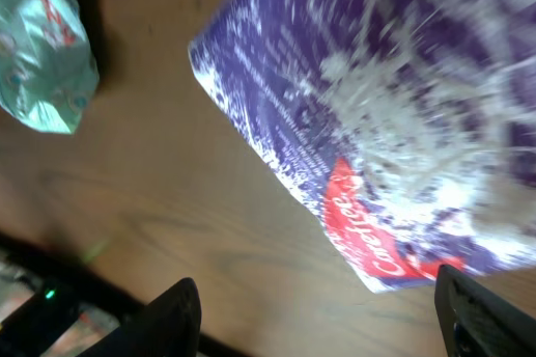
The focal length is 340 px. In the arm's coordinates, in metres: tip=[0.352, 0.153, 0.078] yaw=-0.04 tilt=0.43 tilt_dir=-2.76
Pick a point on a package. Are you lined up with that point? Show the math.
Package: at (432, 108)
Going straight down, the gripper lands at: (346, 220)
Offset right in the image ~ 0.021 m
Offset up in the image ~ 0.048 m
Image right, in the arm's axes = (cos(yaw), sin(yaw)) = (cos(-0.04), sin(-0.04)) = (0.999, -0.040)
Image up, in the arm's axes = (-sin(yaw), cos(yaw)) = (0.040, 0.999)
Move = offset right * image right + offset up * image up = 0.021 * (0.999, -0.040) + 0.048 * (0.040, 0.999) = (0.023, 0.047) m
New position = tip + move = (0.352, 0.153) + (0.023, 0.047) = (0.375, 0.200) m
Distance to move = sqrt(0.023**2 + 0.047**2) = 0.052 m
Lined up (within 0.02 m)? 0.052 >= 0.02, so no
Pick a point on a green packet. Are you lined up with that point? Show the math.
Green packet: at (36, 63)
Going straight down, the gripper lands at: (346, 220)
Offset right in the image ~ -0.183 m
Offset up in the image ~ 0.030 m
Image right, in the arm's axes = (cos(yaw), sin(yaw)) = (cos(-0.04), sin(-0.04)) = (0.999, -0.040)
Image up, in the arm's axes = (-sin(yaw), cos(yaw)) = (0.040, 0.999)
Move = offset right * image right + offset up * image up = -0.183 * (0.999, -0.040) + 0.030 * (0.040, 0.999) = (-0.182, 0.037) m
New position = tip + move = (0.352, 0.153) + (-0.182, 0.037) = (0.170, 0.190) m
Distance to move = sqrt((-0.182)**2 + 0.037**2) = 0.186 m
Lined up (within 0.02 m)? 0.186 >= 0.02, so no
